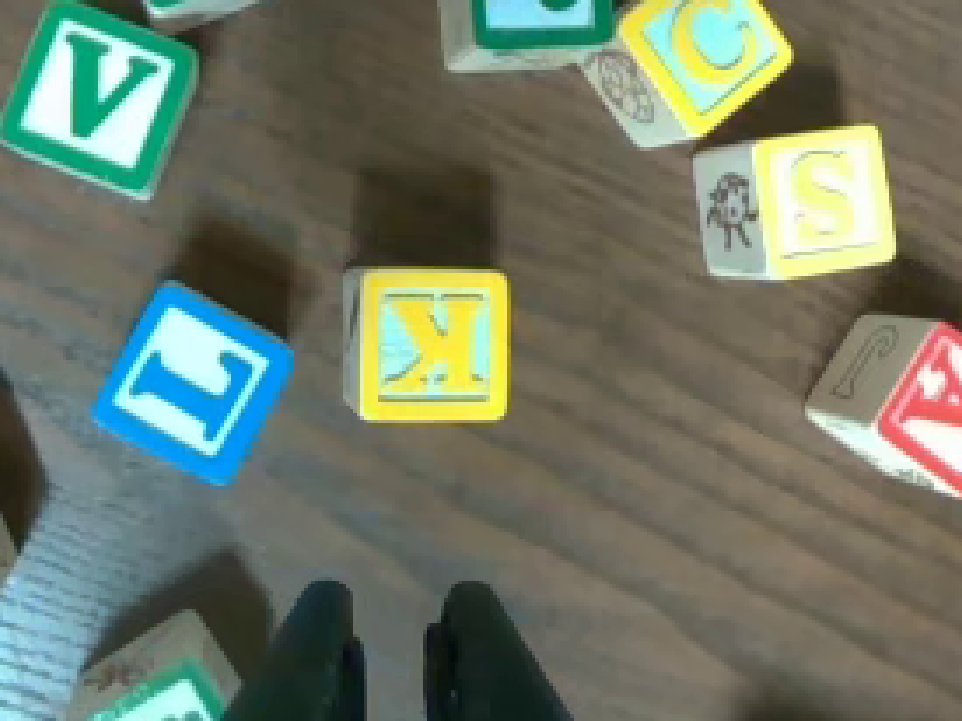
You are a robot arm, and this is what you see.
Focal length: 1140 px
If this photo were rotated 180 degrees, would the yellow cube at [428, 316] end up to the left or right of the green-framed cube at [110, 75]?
Left
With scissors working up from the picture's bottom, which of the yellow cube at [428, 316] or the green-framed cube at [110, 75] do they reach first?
The yellow cube
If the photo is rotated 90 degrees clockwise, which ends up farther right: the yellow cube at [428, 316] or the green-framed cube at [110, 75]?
The green-framed cube
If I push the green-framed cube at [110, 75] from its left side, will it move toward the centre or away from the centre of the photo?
Toward the centre
